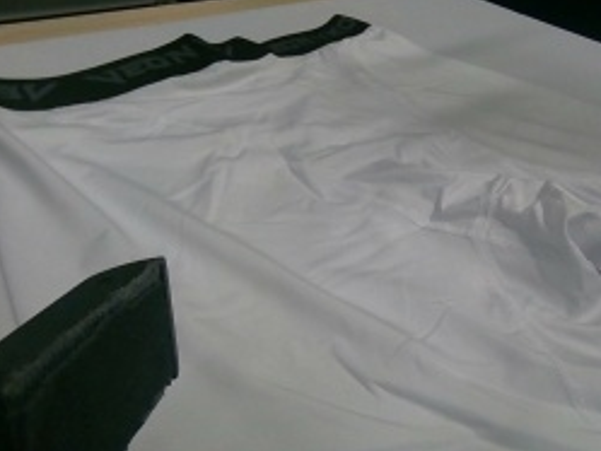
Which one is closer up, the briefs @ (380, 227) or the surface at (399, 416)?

The surface at (399, 416)

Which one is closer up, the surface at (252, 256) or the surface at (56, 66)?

The surface at (252, 256)

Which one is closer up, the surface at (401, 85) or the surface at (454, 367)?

The surface at (454, 367)

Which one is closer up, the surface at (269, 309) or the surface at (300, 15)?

The surface at (269, 309)

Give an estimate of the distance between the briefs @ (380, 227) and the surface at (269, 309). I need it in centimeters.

About 7.5 centimetres

